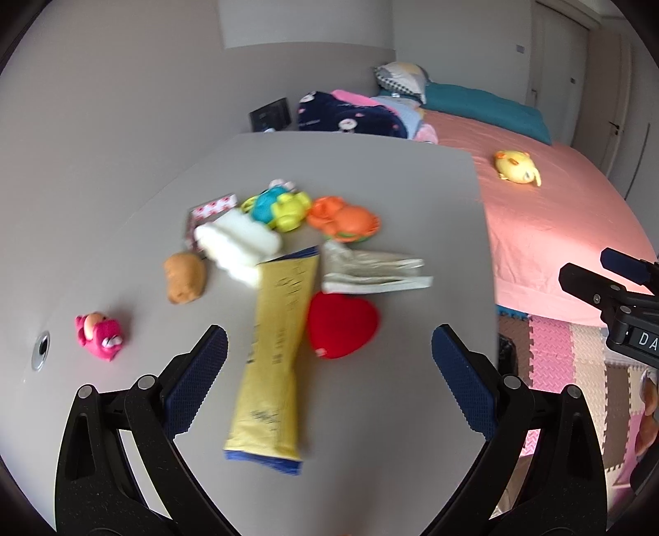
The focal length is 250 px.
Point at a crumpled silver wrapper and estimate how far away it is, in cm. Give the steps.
Location: (371, 272)
Edges: (323, 266), (420, 271)
Apparent size = sqrt((420 - 323)^2 + (271 - 266)^2) = 97 px
Real size: about 7.1 cm
Distance = focal length * real size / apparent size = 250 * 7.1 / 97 = 18.3 cm
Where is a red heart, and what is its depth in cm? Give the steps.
Location: (342, 326)
Edges: (307, 323), (376, 332)
Apparent size = sqrt((376 - 307)^2 + (332 - 323)^2) = 70 px
Real size: about 4.4 cm
Distance = focal length * real size / apparent size = 250 * 4.4 / 70 = 15.7 cm
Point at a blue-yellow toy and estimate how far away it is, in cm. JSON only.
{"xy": [276, 206], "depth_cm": 23.1}
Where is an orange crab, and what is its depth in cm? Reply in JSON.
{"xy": [344, 219], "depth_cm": 21.1}
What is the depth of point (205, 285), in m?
0.207
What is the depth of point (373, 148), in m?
0.378
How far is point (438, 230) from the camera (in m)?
0.236
